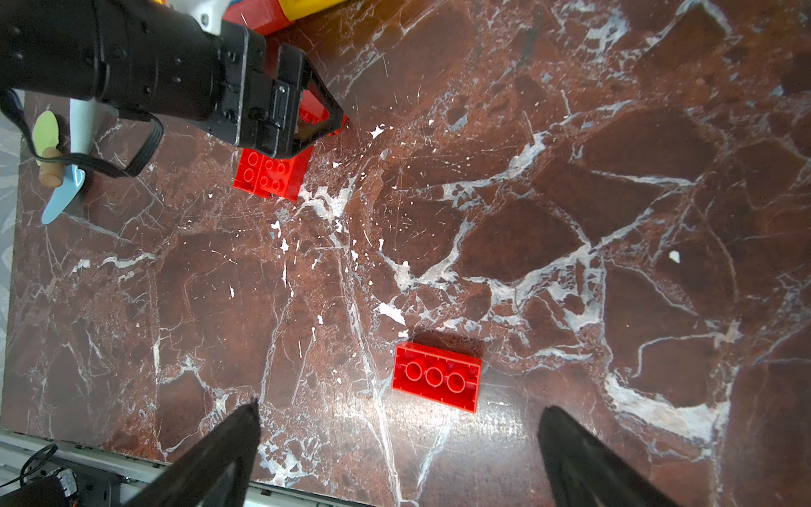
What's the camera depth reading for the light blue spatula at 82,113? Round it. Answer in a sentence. From where the picture was taken, the light blue spatula at 82,113 is about 16 inches away.
